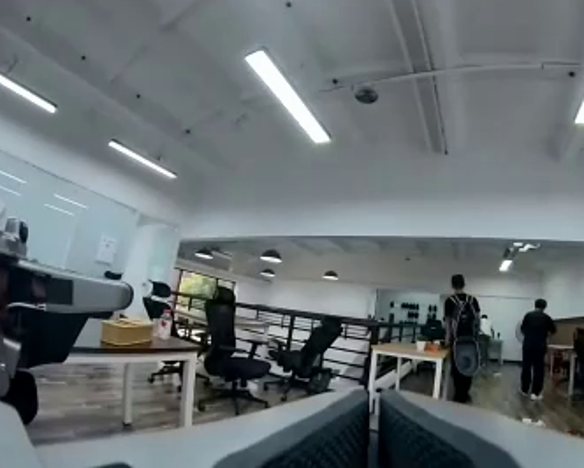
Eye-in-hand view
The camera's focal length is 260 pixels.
How far away from the viewer does the surface at (511, 231) sit (centimetres)?
=> 231
What is the depth value of the surface at (178, 400) (centimetres)?
=> 227
Judge whether the surface at (291, 43) lies more than 200 cm away from the camera.
=> yes
